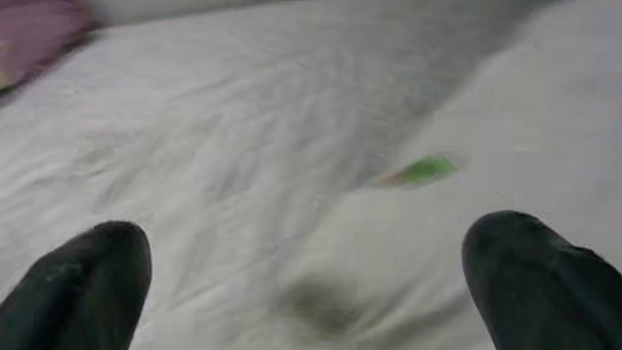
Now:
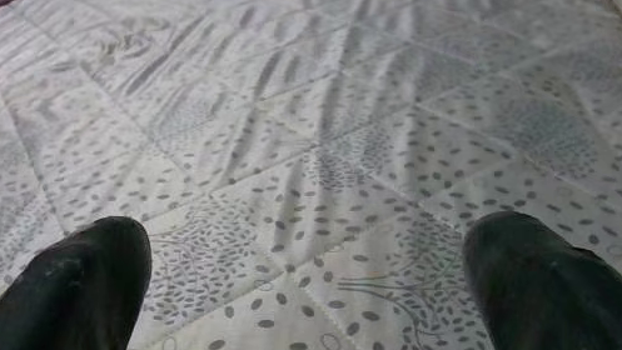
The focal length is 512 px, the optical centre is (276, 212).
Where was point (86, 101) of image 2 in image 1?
[74, 215]
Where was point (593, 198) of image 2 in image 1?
hidden
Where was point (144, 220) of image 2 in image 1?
hidden
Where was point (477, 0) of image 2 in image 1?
[402, 102]
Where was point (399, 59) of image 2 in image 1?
[337, 164]
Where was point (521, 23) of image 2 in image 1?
hidden
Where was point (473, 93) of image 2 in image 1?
hidden
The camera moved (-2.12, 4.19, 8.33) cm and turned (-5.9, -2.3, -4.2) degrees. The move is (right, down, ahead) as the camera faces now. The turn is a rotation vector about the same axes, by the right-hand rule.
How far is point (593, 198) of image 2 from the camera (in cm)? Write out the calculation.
In image 1: hidden, so can't triangulate
Depth by eye ≈ 31.9 cm
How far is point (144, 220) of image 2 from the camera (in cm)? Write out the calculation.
In image 1: hidden, so can't triangulate
Depth by eye ≈ 35.3 cm
